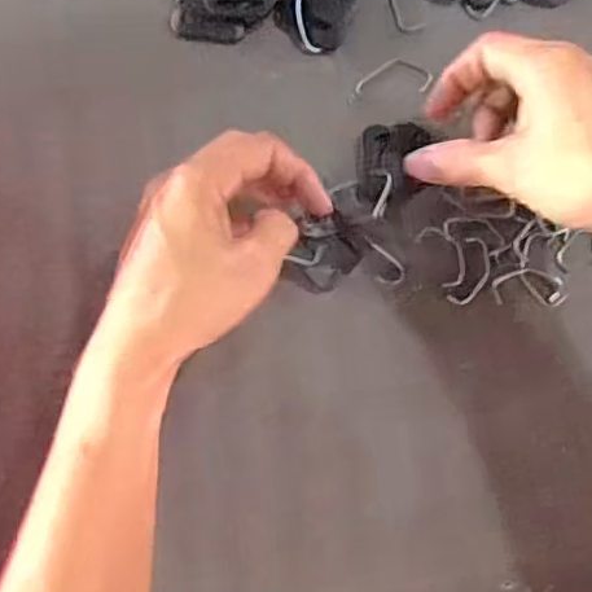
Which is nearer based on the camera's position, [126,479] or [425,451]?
[126,479]

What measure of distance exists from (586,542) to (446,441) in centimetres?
8.6

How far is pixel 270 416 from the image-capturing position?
1.198ft

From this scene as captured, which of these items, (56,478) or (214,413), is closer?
(56,478)

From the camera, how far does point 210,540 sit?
1.160 feet

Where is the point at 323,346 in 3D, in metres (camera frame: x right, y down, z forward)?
(0.014, 0.027, 0.369)

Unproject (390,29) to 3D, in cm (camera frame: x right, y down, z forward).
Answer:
(4.9, -13.7, 38.5)

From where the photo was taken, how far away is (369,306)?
1.213 feet

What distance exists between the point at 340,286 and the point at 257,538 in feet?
0.44

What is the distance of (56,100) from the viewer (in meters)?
0.40

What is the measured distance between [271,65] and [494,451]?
23.2 centimetres

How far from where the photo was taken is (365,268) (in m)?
0.37

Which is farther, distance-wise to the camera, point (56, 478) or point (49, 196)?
point (49, 196)

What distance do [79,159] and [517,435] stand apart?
27.2 centimetres

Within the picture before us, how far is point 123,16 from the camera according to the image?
40.4 cm

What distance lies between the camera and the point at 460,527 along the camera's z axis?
0.35 meters

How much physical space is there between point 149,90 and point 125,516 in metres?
0.23

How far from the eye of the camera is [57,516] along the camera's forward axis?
0.26 meters

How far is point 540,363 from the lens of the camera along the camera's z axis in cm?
36.2

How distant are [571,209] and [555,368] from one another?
0.373ft

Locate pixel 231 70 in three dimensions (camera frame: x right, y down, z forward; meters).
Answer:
(-0.034, -0.118, 0.395)
